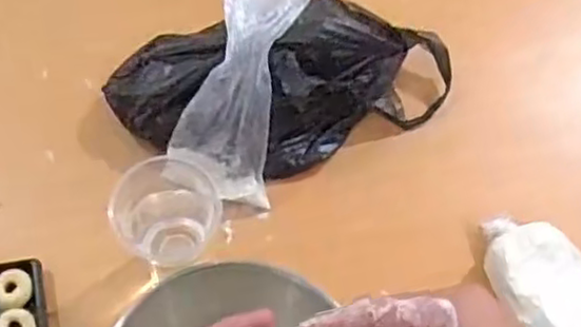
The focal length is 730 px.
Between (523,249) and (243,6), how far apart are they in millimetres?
336

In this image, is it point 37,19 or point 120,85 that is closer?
point 120,85

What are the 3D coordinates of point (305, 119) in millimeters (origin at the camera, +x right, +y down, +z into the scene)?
(14, -42, 702)

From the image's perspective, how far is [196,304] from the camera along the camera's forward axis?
62.8 centimetres

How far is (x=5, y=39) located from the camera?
2.596ft

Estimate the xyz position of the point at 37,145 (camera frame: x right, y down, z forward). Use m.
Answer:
(-0.268, -0.020, 0.763)

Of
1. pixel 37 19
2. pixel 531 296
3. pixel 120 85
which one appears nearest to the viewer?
pixel 531 296

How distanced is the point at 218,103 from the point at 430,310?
395mm

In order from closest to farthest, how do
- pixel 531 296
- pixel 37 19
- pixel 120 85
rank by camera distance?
1. pixel 531 296
2. pixel 120 85
3. pixel 37 19

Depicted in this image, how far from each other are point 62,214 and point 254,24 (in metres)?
0.290

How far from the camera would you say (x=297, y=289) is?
625mm

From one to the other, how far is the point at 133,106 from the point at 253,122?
0.123 m

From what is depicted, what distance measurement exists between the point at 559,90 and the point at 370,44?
0.829 feet

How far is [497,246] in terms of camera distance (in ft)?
2.268

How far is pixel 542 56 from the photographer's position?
867mm

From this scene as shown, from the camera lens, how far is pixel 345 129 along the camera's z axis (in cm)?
75.4

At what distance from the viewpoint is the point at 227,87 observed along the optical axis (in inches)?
25.89

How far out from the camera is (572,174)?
31.46 inches

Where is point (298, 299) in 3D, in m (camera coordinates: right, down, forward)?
(0.007, 0.115, 0.624)

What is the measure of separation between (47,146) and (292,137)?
0.267 m

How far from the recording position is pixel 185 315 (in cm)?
62.4

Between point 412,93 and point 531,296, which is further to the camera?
point 412,93

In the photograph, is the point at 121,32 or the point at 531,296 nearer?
the point at 531,296
